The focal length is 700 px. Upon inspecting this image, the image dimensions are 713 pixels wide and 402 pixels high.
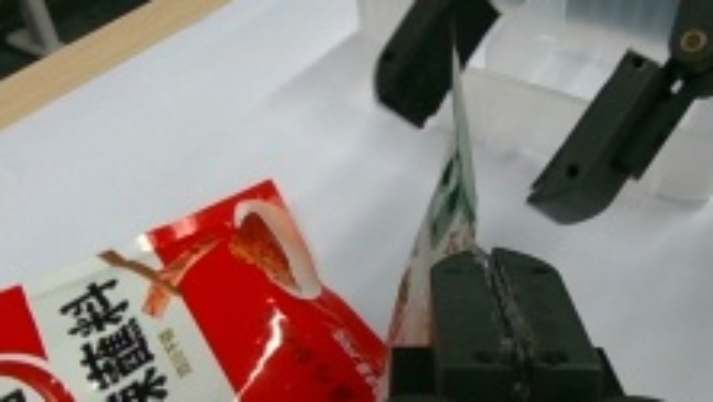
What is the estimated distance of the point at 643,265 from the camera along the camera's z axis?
1.080 ft

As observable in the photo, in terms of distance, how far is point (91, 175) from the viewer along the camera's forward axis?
408 mm

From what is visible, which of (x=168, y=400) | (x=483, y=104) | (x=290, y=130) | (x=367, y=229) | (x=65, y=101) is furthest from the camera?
(x=65, y=101)

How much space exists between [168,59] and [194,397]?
294 millimetres

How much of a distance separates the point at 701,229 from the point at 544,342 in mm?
306

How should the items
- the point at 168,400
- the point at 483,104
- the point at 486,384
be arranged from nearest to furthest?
the point at 486,384 < the point at 168,400 < the point at 483,104

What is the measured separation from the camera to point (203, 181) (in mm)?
397

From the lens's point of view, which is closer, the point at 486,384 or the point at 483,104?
the point at 486,384

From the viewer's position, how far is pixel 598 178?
0.526 ft

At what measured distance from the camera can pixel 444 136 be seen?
0.417m

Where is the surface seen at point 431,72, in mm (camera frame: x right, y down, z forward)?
(22, -36, 200)

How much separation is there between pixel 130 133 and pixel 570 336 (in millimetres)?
392

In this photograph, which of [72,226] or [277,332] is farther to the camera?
[72,226]

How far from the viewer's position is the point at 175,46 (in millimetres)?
516

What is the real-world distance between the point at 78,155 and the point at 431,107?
0.918 feet

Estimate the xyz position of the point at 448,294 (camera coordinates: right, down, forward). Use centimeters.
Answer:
(1.4, 1.4, 10.3)

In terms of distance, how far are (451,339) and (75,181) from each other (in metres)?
0.359

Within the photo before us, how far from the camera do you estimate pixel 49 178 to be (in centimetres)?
40.8

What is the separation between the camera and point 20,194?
398mm

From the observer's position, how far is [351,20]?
528 millimetres

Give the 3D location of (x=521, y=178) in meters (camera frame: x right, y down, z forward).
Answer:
(0.092, -0.012, 0.383)

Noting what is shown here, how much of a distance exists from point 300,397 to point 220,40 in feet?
1.049

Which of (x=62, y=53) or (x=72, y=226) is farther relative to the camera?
(x=62, y=53)
